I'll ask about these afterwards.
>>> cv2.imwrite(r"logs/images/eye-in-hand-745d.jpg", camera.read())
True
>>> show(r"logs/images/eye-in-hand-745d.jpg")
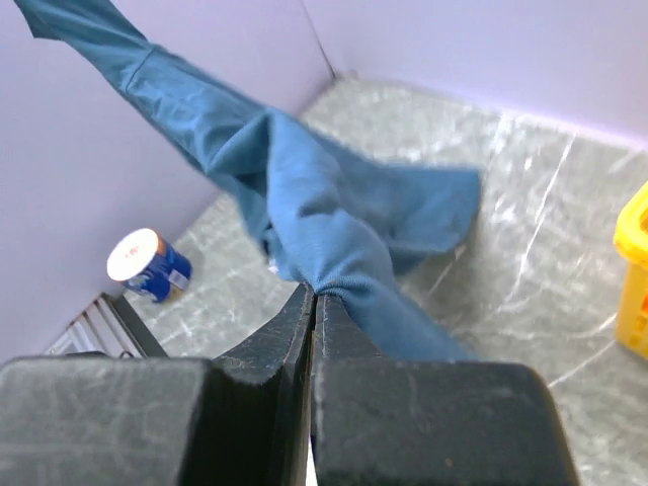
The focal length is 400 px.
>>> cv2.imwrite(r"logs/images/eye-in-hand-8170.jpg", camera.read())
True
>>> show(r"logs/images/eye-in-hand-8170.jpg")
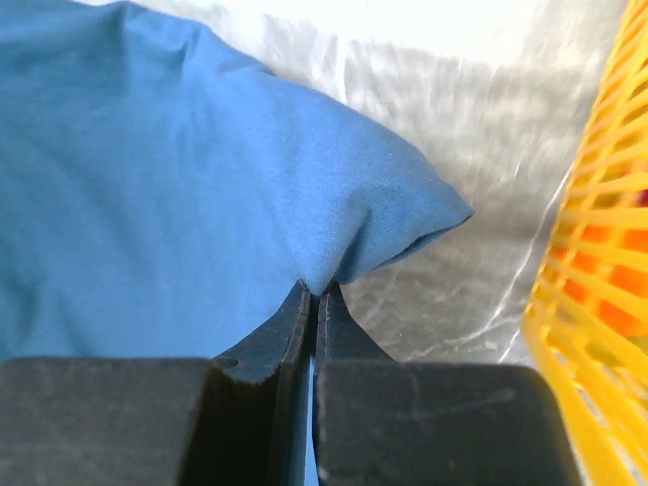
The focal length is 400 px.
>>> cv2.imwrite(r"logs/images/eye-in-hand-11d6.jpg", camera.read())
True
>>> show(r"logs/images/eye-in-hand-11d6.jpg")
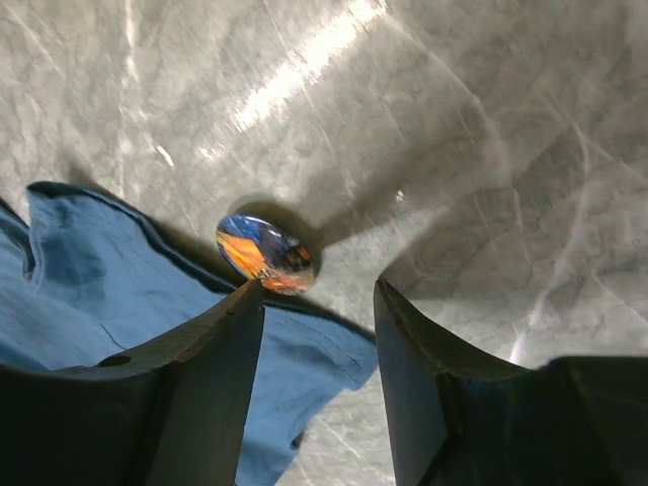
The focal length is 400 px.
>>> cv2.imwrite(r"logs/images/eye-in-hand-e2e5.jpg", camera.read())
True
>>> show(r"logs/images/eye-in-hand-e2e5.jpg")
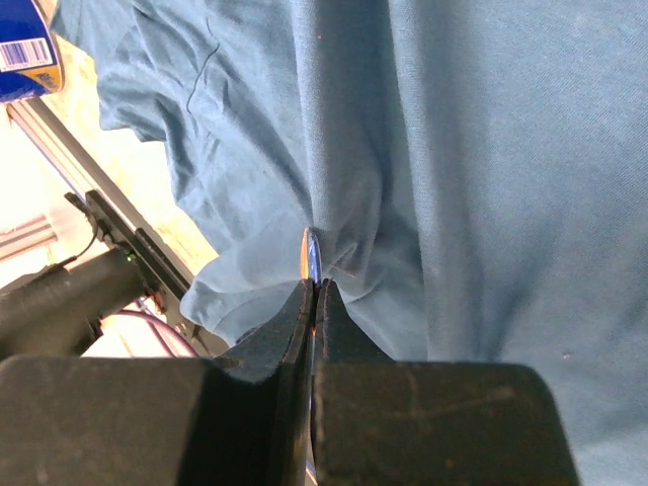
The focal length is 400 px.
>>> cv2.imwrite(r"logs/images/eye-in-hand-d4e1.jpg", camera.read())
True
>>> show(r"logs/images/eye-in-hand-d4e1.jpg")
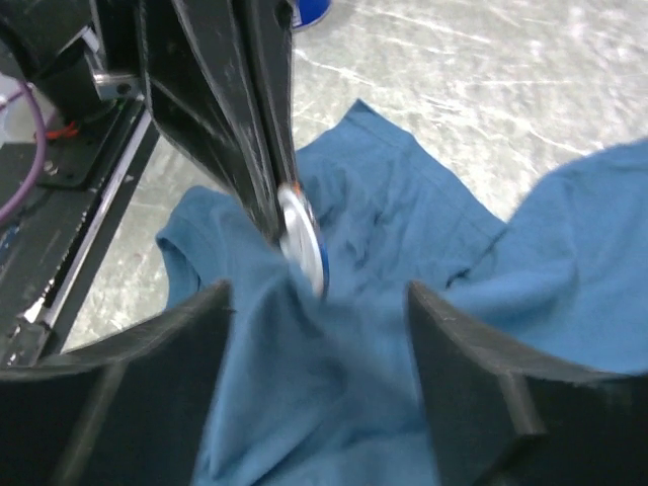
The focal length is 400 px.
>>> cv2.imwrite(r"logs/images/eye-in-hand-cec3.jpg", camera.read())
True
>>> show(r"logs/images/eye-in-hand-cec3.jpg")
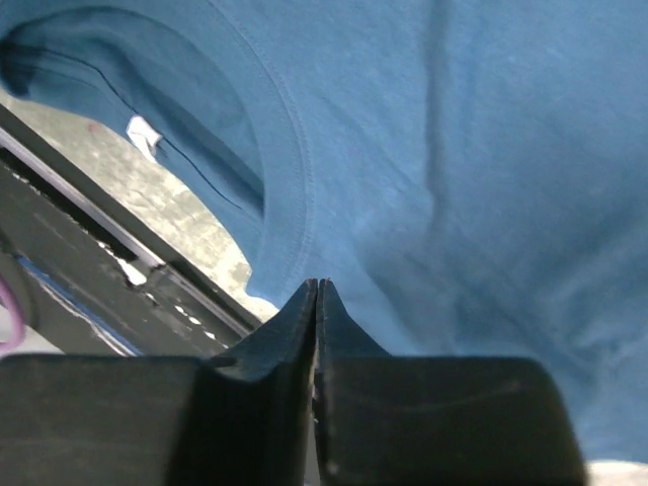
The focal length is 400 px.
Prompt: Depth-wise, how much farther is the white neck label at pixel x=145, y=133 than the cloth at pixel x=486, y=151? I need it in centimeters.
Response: 2.7cm

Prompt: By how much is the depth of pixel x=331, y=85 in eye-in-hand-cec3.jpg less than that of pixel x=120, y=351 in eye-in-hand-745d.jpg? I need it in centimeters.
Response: 55.6cm

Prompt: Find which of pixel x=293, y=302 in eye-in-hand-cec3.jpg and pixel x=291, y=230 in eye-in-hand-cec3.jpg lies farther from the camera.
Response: Pixel x=291, y=230 in eye-in-hand-cec3.jpg

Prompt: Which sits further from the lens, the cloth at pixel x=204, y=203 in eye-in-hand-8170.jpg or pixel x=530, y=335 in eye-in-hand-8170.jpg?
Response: The cloth at pixel x=204, y=203 in eye-in-hand-8170.jpg

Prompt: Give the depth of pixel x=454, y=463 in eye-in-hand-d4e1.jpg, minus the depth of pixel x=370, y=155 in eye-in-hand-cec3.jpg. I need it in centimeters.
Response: -7.1cm

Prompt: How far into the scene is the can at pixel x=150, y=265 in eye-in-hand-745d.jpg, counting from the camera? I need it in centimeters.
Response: 67.3cm

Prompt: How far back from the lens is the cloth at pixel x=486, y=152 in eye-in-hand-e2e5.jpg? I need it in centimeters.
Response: 14.3cm

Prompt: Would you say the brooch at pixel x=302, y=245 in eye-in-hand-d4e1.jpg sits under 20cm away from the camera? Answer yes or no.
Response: Yes

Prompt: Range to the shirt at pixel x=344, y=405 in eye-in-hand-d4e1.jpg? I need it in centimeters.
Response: 25.1cm

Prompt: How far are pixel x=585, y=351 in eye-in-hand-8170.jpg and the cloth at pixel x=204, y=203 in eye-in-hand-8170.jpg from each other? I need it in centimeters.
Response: 27.1cm

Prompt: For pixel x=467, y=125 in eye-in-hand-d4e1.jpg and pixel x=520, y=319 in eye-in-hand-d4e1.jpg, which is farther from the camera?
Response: Pixel x=467, y=125 in eye-in-hand-d4e1.jpg

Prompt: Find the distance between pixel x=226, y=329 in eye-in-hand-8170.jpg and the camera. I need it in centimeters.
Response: 31.8cm

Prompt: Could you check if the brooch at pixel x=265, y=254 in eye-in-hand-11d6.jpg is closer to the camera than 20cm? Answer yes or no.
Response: Yes

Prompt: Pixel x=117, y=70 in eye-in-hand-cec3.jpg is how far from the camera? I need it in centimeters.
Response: 18.1cm

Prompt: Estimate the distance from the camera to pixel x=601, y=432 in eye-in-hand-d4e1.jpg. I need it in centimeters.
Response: 4.5cm

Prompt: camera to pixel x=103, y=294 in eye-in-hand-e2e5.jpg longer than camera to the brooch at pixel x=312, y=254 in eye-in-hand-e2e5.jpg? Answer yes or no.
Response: Yes

